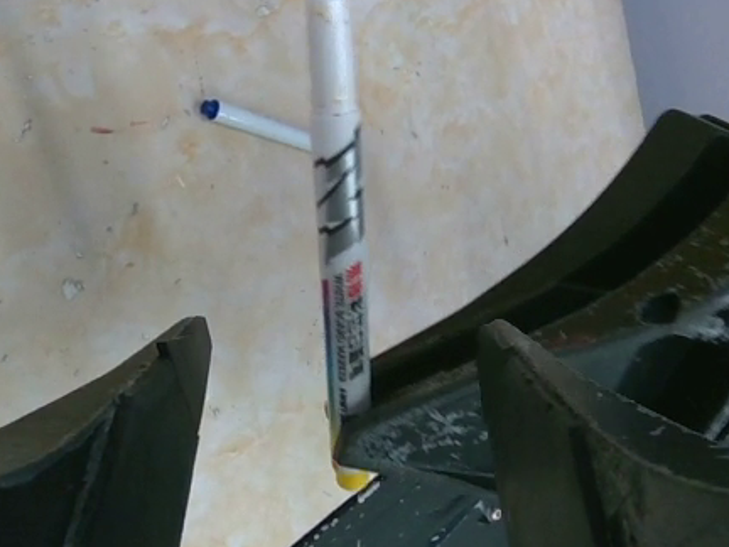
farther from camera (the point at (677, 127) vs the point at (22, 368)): the point at (22, 368)
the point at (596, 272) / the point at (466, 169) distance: 11.6 inches
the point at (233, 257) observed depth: 12.5 inches
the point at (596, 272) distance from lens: 6.6 inches
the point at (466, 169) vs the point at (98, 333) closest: the point at (98, 333)
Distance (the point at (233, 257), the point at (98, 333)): 2.9 inches
